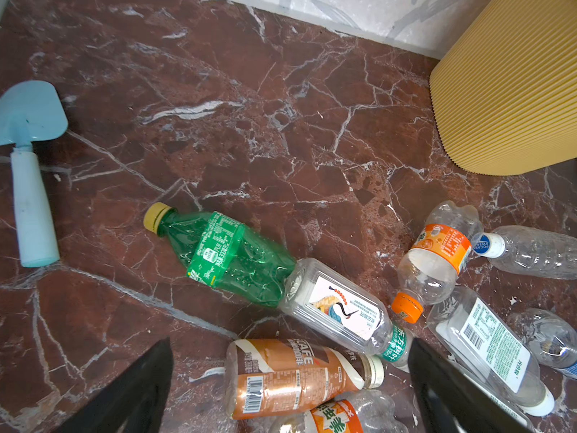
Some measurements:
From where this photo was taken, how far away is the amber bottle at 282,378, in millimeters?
Approximately 212mm.
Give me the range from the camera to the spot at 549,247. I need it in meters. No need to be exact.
Close to 0.32m.
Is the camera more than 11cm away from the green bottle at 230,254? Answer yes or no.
Yes.
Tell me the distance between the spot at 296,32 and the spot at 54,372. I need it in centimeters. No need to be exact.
Straight line: 49cm.
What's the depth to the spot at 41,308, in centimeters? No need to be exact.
About 23cm.
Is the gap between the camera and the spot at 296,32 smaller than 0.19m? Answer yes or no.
No.
